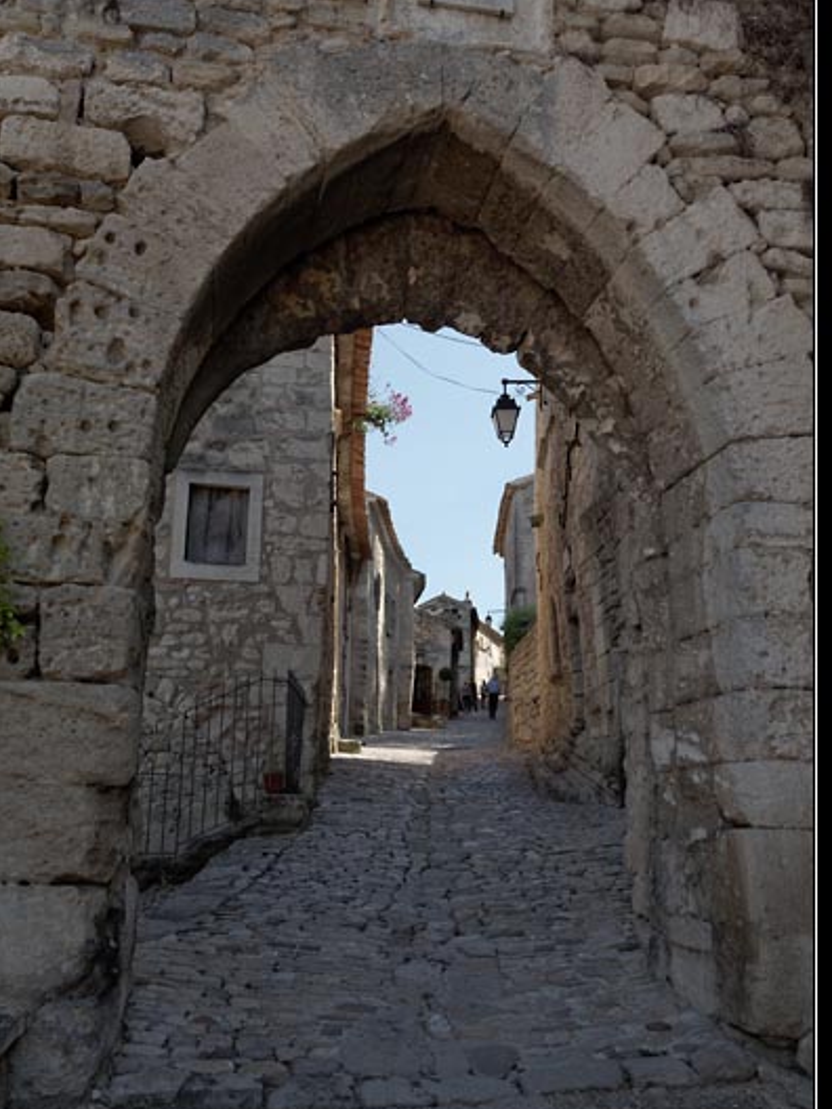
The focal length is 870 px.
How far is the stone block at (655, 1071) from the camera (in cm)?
268.6
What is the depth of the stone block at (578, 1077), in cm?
268.9
